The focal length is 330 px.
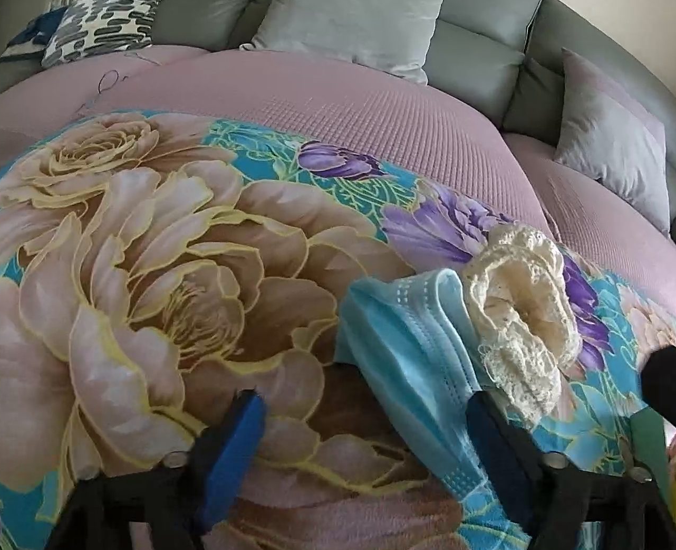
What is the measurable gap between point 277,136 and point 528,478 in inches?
11.81

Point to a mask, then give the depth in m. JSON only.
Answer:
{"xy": [411, 338], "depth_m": 0.104}

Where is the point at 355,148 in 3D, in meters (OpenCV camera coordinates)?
(0.015, -0.123, 0.297)

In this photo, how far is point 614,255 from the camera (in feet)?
1.093

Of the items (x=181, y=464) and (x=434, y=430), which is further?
(x=434, y=430)

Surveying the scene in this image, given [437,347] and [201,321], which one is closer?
[437,347]

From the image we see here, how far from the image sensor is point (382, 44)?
553 mm

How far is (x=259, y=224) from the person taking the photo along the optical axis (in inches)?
7.31

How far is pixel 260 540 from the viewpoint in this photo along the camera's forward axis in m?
0.082

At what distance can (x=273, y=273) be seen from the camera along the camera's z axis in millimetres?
163

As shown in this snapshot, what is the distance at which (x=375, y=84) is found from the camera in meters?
0.465

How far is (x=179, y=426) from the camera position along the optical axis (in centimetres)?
10.3

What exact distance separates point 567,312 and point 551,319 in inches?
0.43

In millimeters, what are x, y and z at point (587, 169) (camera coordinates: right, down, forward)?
(526, -248, 518)

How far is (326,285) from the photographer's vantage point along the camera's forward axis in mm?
166

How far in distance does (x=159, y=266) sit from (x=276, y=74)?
410 mm

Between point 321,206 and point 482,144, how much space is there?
0.335 meters
